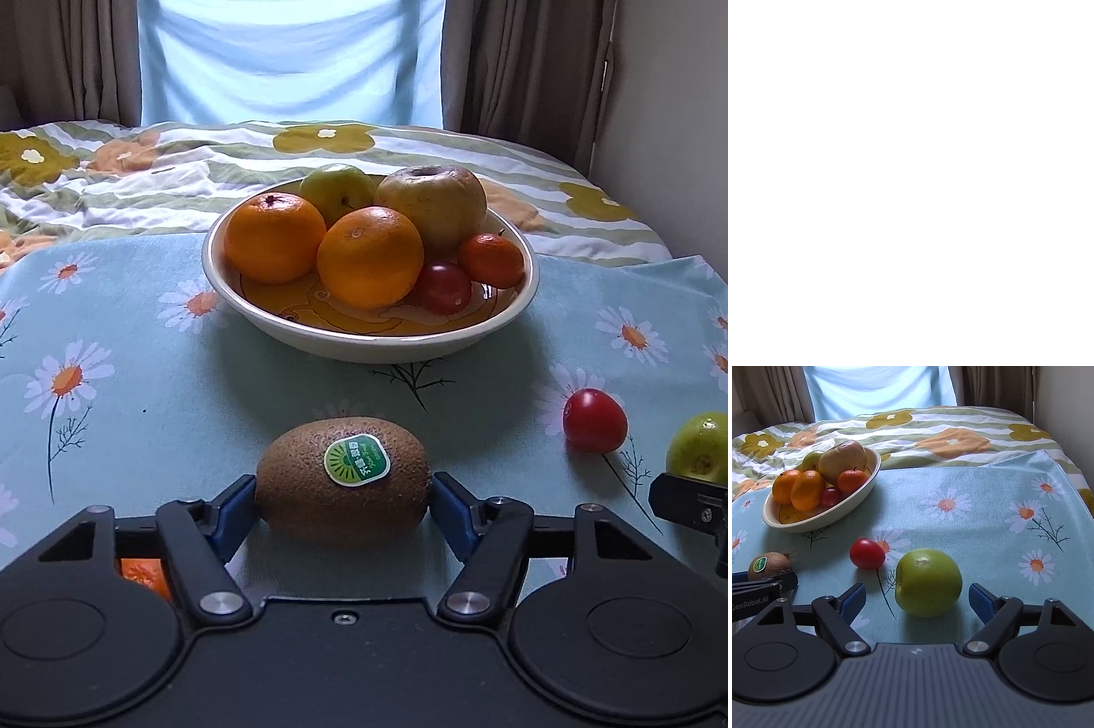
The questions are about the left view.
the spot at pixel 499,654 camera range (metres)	0.048
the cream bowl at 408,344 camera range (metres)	0.176
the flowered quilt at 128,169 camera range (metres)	0.912
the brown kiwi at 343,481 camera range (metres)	0.125
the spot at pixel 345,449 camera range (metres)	0.131
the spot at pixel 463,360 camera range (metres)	0.223
